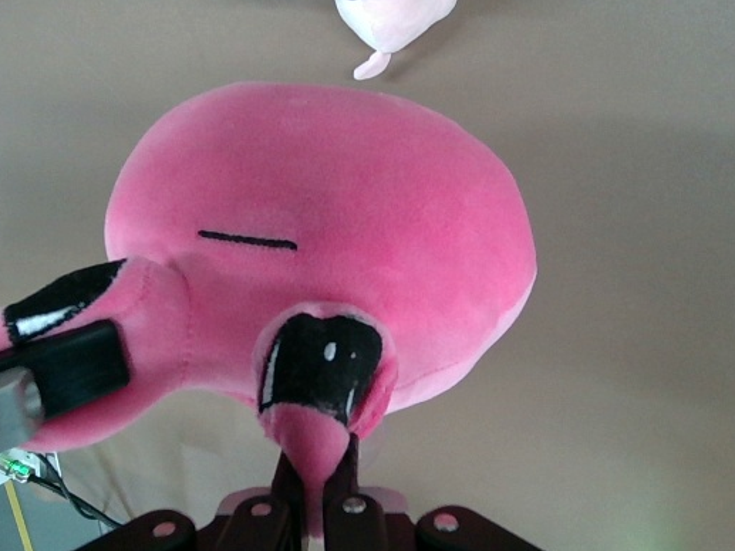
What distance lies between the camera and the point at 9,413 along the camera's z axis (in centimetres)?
14.5

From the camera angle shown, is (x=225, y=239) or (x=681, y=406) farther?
(x=681, y=406)

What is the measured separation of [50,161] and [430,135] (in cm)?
60.8

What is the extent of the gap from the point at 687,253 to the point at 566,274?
0.318 feet

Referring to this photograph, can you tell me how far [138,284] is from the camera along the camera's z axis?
6.65 inches

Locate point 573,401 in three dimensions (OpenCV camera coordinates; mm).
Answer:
(205, 125, 552)

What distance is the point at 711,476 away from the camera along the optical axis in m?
0.536

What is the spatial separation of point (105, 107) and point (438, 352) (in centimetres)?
54.8

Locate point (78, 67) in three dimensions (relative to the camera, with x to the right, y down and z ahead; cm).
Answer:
(-31.1, -22.5, 57.8)

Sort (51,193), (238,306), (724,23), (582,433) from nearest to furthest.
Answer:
(238,306)
(724,23)
(582,433)
(51,193)

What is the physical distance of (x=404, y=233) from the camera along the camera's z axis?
0.183m

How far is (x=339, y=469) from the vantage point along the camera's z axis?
0.450 feet

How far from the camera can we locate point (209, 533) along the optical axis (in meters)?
0.116

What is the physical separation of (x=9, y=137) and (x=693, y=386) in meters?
0.795

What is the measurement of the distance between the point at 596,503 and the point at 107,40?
2.324ft

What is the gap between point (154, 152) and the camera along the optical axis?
19.6 centimetres

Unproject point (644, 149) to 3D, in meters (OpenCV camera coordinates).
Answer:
(0.220, -0.100, 0.436)

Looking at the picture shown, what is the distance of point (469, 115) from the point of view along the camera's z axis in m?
0.469

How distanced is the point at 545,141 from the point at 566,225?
0.076m

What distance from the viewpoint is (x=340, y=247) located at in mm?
178

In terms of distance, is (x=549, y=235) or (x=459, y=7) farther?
(x=549, y=235)

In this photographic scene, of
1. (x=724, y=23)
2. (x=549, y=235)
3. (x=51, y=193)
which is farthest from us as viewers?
(x=51, y=193)

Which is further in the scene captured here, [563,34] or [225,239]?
[563,34]
